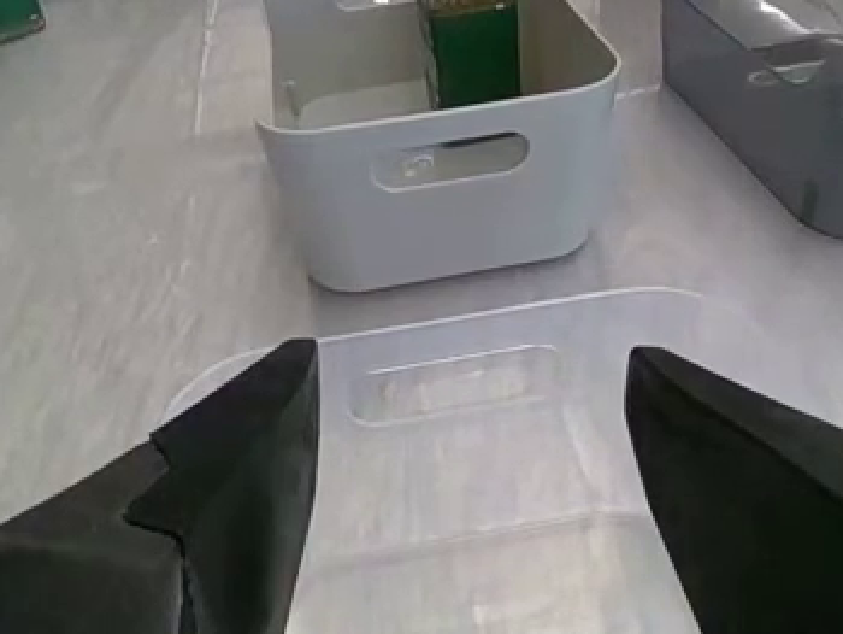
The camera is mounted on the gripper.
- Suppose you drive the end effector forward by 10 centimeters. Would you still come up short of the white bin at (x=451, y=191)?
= yes
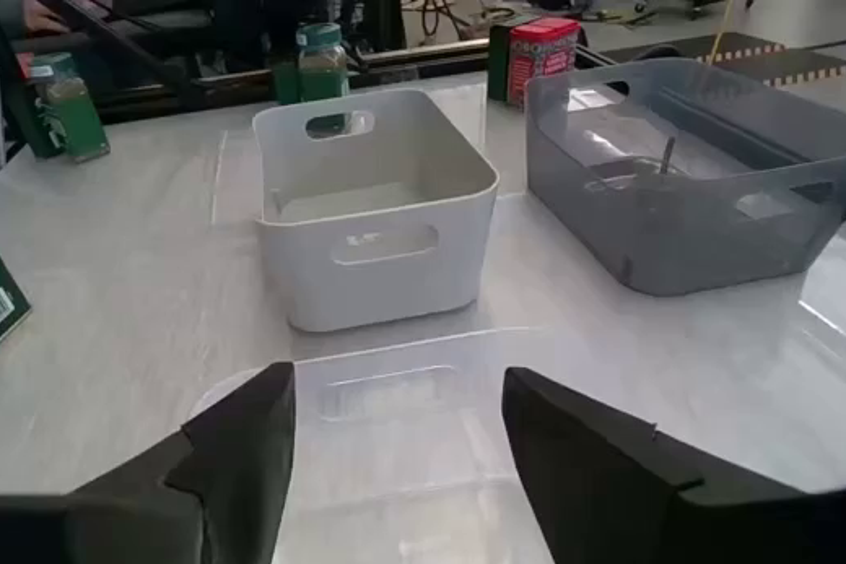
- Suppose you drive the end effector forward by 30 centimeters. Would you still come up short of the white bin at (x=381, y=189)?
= yes
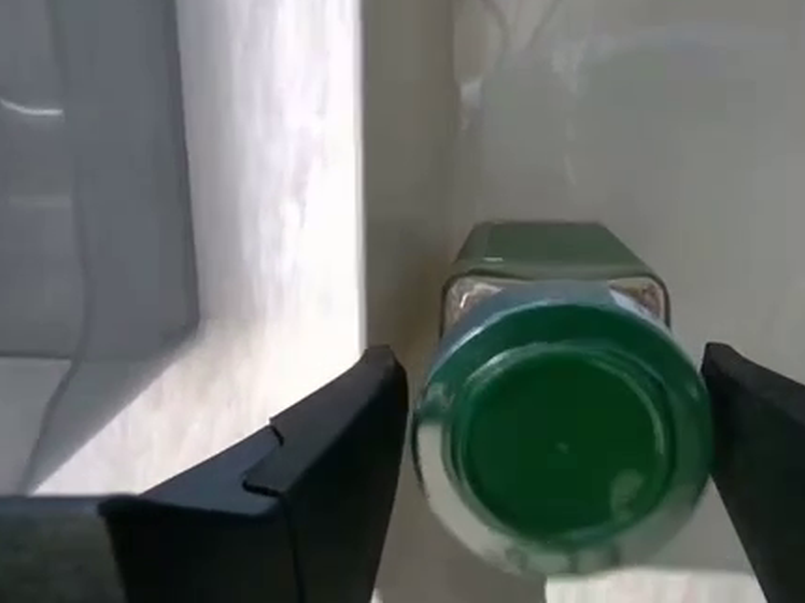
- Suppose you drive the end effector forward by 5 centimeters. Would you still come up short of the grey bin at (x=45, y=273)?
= yes
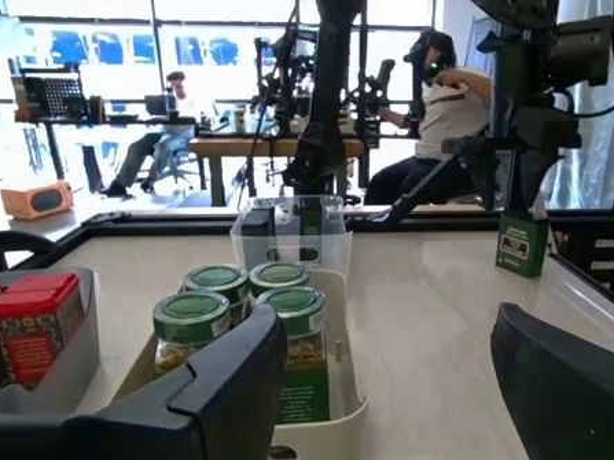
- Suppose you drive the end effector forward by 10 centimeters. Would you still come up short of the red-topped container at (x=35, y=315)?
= yes
